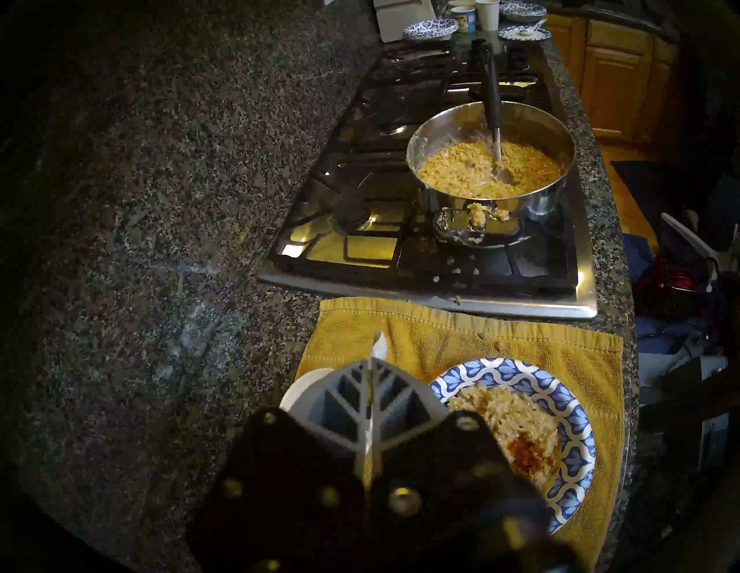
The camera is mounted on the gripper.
The depth at the surface at (544, 104) is 52cm.
The camera sees the surface at (507, 67) at a depth of 62cm.
The camera is separated from the surface at (242, 89) by 46cm.
Of the surface at (430, 275) and the surface at (591, 388), the camera is farther from the surface at (430, 275).
Depth-wise, of the surface at (611, 123) and the surface at (604, 181), the nearer is the surface at (604, 181).
The straight-line distance between the surface at (604, 181) and the surface at (430, 275) is 35cm.
The straight-line distance between the surface at (242, 89) and the surface at (507, 67) is 64cm.
